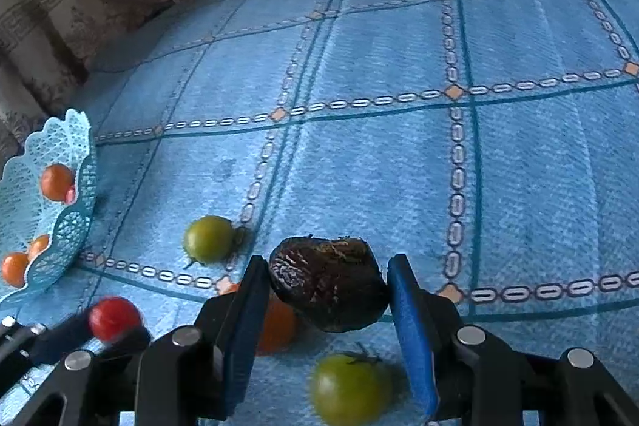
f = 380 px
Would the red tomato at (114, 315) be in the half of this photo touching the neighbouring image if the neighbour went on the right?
no
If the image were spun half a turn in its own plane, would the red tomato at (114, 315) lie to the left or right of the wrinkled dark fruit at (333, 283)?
right
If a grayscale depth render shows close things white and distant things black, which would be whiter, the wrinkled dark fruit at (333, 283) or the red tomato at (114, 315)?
the wrinkled dark fruit
